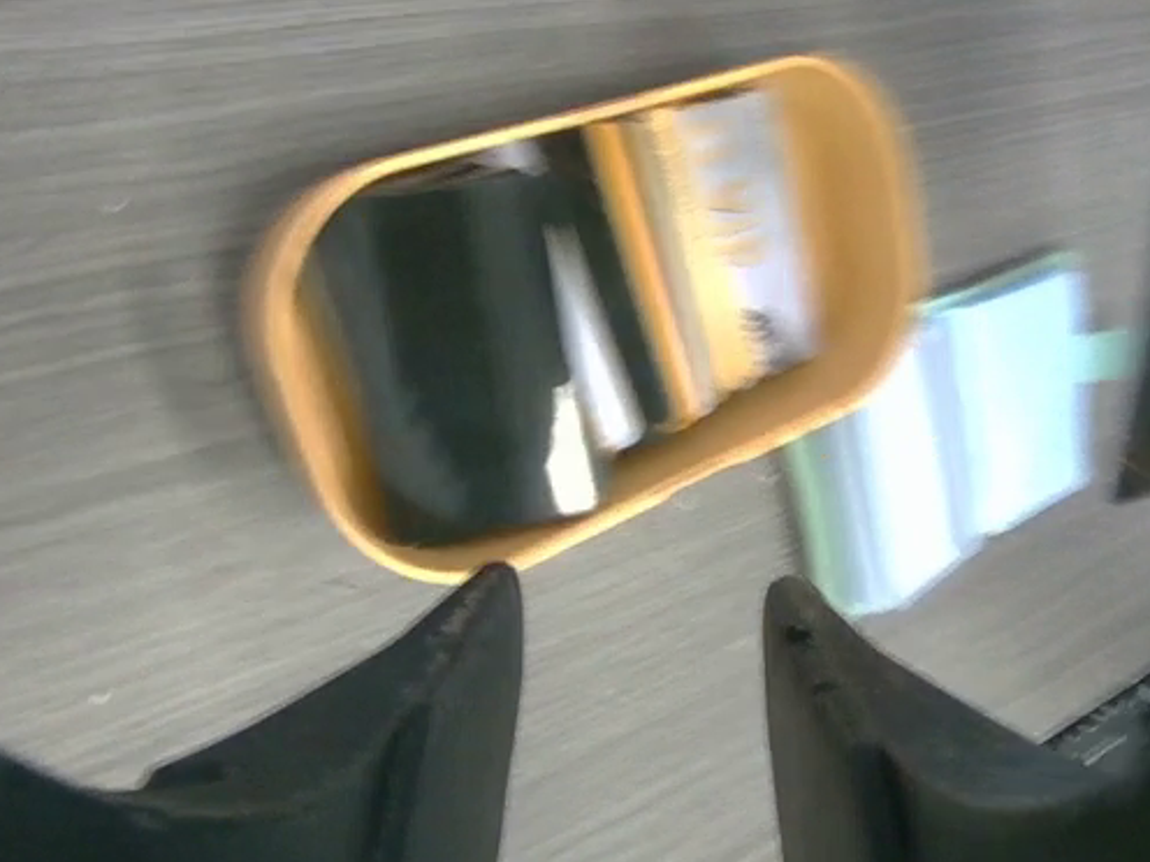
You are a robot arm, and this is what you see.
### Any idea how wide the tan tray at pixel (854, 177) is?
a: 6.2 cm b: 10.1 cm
b: 10.1 cm

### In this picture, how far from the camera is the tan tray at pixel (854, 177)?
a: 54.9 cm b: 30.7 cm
b: 30.7 cm

